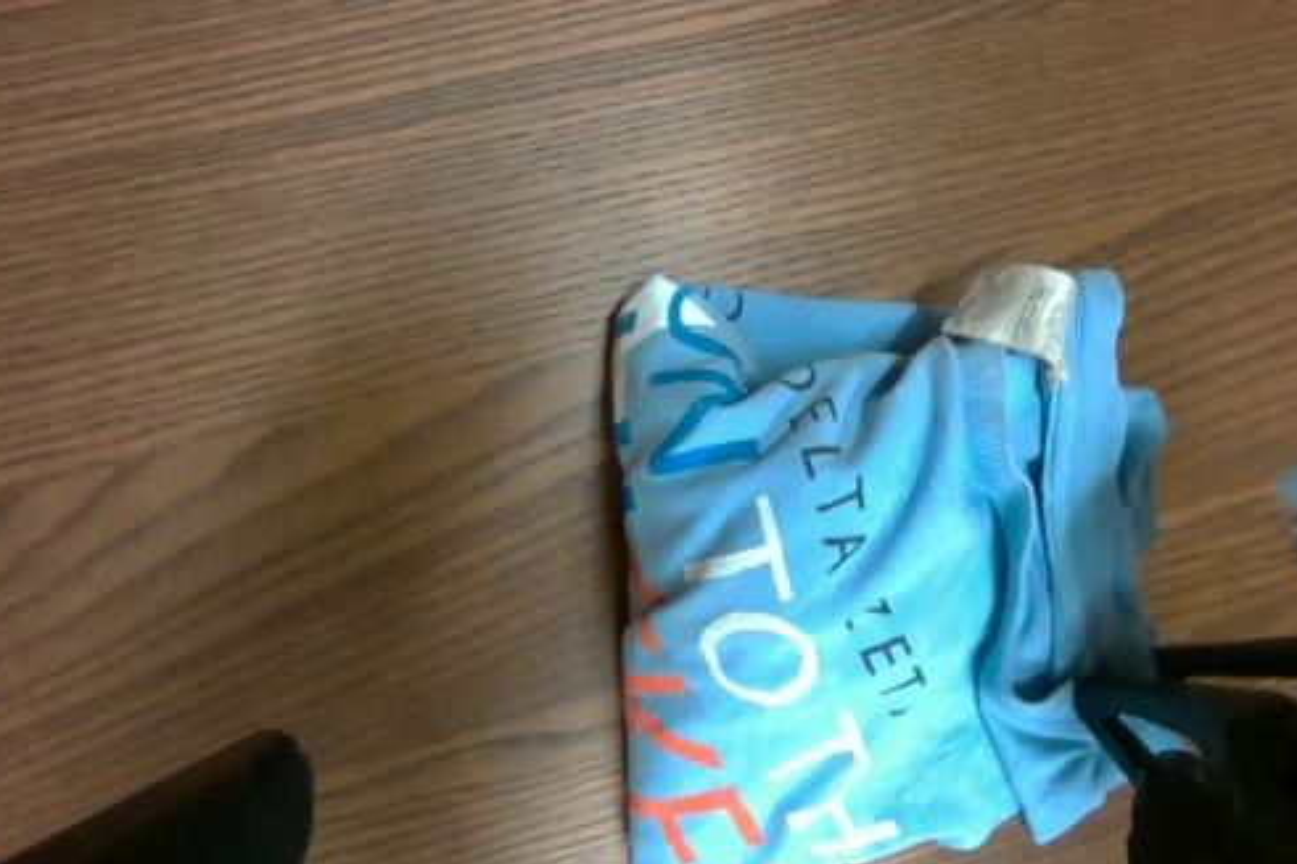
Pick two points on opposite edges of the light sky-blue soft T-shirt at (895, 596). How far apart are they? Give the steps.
True size ≈ 19.0 cm
Endpoints: (883, 305), (906, 847)
Size in pixels = sqrt((906 - 883)^2 + (847 - 305)^2) = 542 px
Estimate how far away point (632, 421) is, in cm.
27.7
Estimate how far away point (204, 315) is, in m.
0.268
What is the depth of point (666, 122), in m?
0.290
